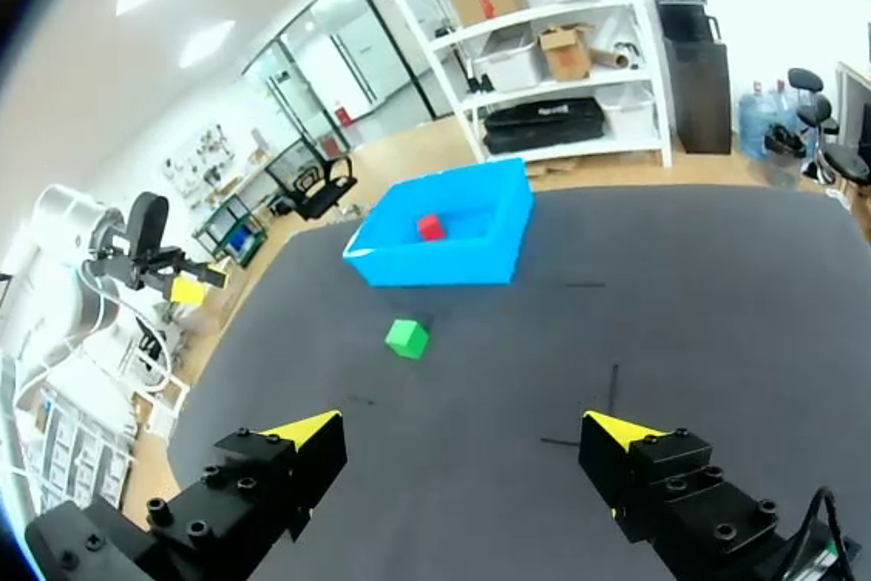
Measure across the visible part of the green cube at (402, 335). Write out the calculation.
Actual size ~ 4.4 cm
Edges: (389, 329), (425, 347)
Apparent size = sqrt((425 - 389)**2 + (347 - 329)**2) = 40 px
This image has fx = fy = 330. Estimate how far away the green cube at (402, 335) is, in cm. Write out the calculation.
Distance = focal length * actual size / apparent size = 330 * 4.4 / 40 = 36.3 cm
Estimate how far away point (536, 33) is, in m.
1.256
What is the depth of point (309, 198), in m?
2.073
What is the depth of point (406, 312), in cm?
40.8
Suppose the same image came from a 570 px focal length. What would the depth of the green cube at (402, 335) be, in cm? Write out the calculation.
Distance = focal length * actual size / apparent size = 570 * 4.4 / 40 = 62.7 cm
